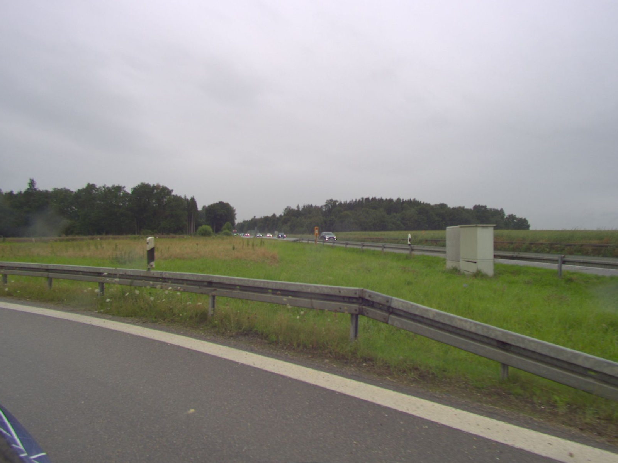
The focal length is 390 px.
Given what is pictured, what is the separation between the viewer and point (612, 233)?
24771mm

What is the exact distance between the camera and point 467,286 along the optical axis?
9.47 m

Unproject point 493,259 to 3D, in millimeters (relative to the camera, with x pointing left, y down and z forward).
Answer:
(-6001, 898, 12469)

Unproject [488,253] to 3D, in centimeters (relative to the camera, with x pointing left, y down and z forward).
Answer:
(-585, 69, 1252)

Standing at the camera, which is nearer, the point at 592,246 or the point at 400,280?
the point at 400,280

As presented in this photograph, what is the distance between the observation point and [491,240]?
1255cm

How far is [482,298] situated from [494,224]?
5.44 meters

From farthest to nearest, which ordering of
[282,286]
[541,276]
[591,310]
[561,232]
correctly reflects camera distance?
[561,232], [541,276], [282,286], [591,310]

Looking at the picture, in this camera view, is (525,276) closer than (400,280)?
No

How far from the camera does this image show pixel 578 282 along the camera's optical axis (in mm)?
10745

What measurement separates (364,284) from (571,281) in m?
6.29

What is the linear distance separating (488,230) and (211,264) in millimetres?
10231

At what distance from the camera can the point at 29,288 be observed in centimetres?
934

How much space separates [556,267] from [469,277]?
437 cm

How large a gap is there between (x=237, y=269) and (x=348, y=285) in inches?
166

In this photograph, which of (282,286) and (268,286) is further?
(268,286)

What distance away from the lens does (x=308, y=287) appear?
9148mm

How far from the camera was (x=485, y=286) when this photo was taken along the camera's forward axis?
33.1 ft

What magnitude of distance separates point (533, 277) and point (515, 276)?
1.73ft

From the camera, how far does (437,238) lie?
43524 mm

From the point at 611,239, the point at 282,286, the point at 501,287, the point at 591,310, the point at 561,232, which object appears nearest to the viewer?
the point at 591,310

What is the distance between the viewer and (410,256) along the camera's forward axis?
21271mm

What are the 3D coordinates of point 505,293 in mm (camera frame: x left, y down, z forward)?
(-4388, 1353, 8555)
